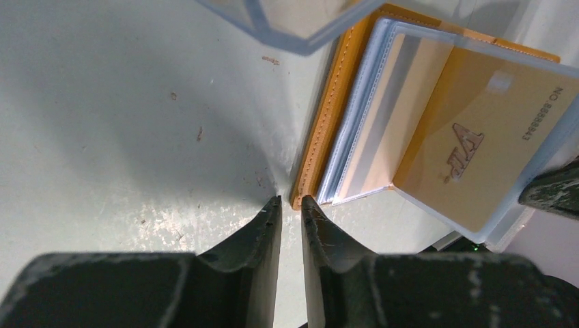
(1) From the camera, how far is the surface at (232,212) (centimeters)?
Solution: about 13.9 centimeters
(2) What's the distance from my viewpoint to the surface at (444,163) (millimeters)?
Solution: about 163 millimeters
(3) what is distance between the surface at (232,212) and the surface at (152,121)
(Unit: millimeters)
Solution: about 59 millimeters
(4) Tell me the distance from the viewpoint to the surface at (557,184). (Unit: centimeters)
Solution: about 13.1 centimeters
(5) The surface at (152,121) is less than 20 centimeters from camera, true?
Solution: yes
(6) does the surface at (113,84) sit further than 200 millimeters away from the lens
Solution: no
